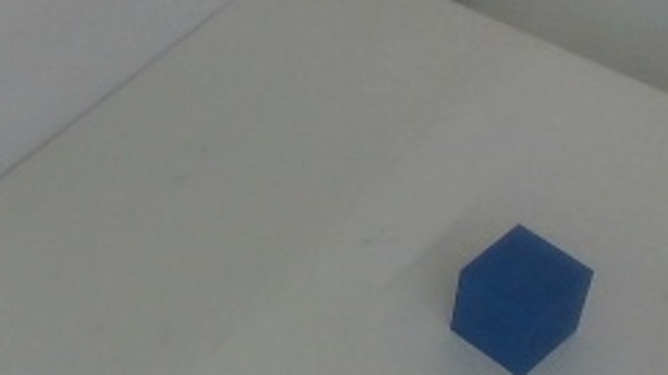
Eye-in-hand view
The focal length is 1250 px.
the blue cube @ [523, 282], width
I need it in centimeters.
About 6.7 centimeters
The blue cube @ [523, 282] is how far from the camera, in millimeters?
About 666 millimeters
